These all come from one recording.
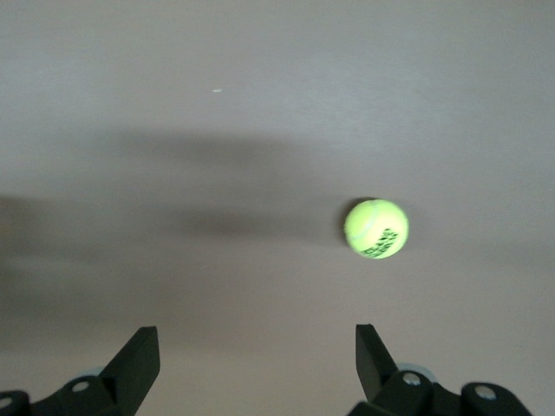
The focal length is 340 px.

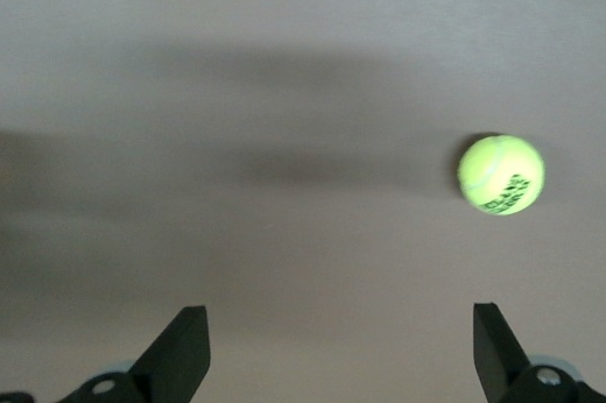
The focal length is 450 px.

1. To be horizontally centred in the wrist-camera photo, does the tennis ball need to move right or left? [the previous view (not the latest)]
left
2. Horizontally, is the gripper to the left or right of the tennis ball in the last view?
left
